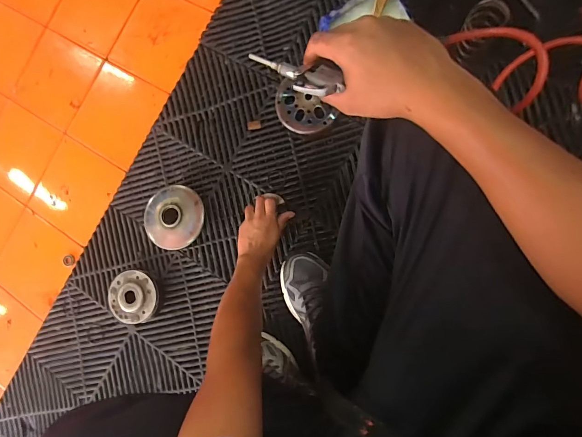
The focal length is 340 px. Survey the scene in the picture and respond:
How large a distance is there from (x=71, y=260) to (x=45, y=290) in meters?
0.096

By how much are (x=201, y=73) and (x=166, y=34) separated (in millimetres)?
131

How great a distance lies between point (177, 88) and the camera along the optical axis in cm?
74.0

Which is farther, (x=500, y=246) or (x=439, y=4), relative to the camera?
(x=439, y=4)

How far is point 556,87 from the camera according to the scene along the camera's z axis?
65.2 cm

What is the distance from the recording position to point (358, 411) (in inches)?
13.61

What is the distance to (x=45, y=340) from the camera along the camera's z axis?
2.335 feet

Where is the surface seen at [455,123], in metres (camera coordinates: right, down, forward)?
(0.129, -0.075, 0.299)

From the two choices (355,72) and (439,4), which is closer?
(355,72)

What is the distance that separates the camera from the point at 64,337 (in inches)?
27.65

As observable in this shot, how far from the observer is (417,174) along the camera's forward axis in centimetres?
34.5

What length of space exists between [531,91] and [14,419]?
111.4 cm

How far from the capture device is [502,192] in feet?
0.989

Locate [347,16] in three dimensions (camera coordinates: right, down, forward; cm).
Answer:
(9.6, -36.4, 66.5)

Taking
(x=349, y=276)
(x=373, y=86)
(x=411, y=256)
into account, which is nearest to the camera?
(x=373, y=86)

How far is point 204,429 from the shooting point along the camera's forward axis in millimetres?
291

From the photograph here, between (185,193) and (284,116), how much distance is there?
250 millimetres

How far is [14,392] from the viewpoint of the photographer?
697 mm

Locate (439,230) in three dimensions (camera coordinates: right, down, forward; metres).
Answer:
(0.138, 0.013, 0.347)

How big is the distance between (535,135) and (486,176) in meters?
0.041

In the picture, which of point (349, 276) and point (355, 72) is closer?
point (355, 72)

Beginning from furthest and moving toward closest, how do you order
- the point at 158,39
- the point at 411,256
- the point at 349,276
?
the point at 158,39, the point at 349,276, the point at 411,256

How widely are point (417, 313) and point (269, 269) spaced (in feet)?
1.193
